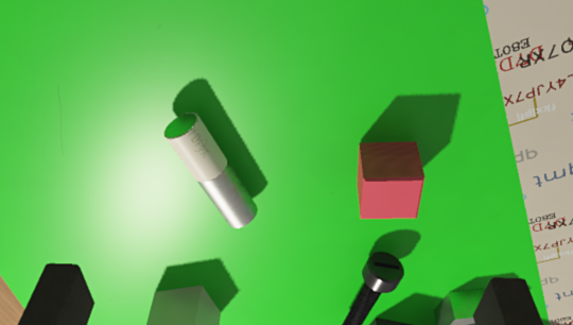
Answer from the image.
Query: What's the straight distance from the battery at [210, 169] over to the bolt at [378, 280] (centimeters)? Round it. Number only.
Result: 12
Query: How far off is the cube at [389, 180] from whoever took this picture (centimeters)? Round it. Number only.
Result: 23
Query: camera to the spot at pixel [363, 186] distance pls
Report lengths in centimeters. Round it. Number only.
Result: 23
Query: In terms of distance from the camera, does the spot at pixel [342, 80] exceed the spot at pixel [322, 235]?
Result: no
Query: Between the bolt at [378, 280] and the battery at [210, 169], which is further from where the shot was taken?
Result: bolt
Query: Camera distance of the spot at pixel [468, 131] (centimeters)? Round it. Number only.
Result: 24
